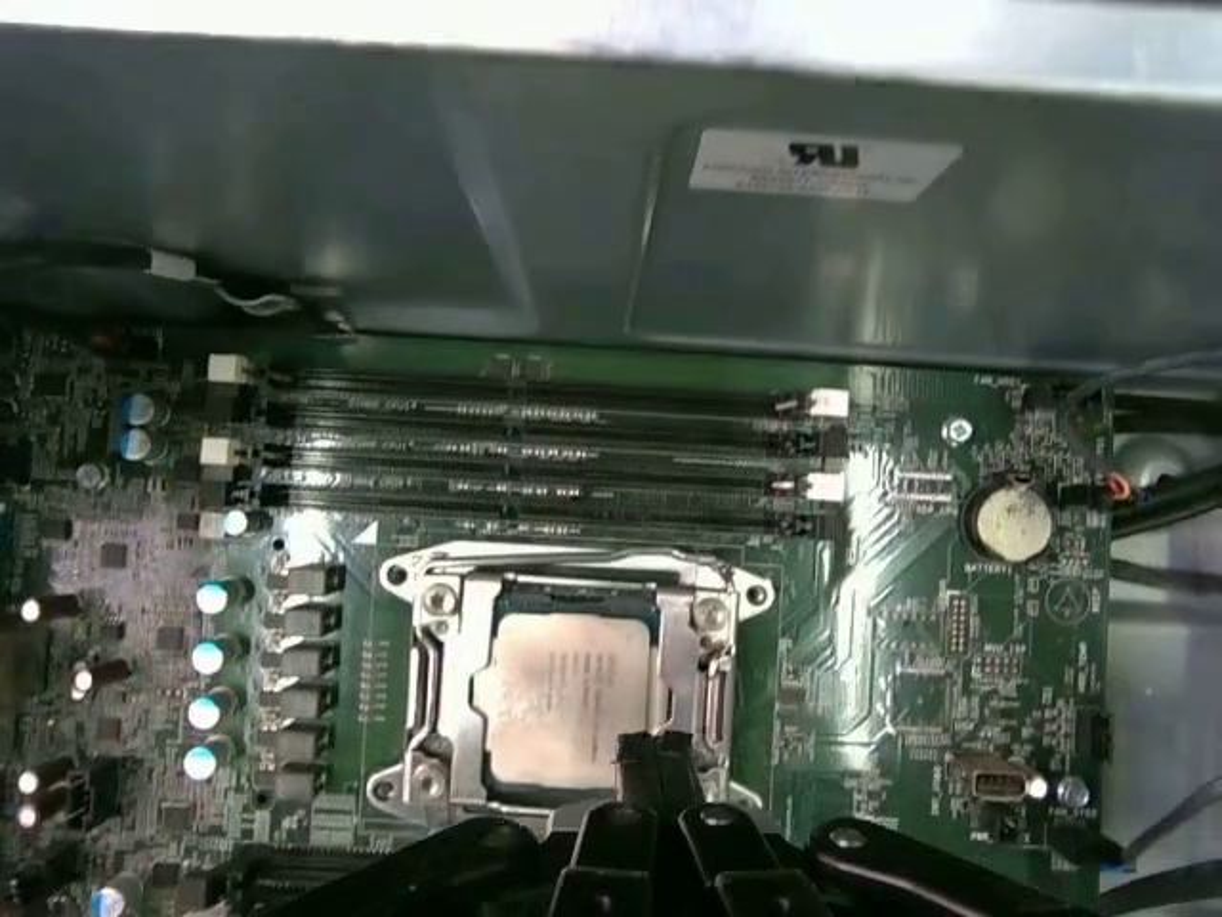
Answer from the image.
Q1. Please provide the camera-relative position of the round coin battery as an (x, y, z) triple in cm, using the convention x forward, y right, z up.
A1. [20.1, 10.6, -1.3]

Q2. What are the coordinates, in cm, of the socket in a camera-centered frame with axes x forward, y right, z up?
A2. [19.4, -0.9, -5.7]

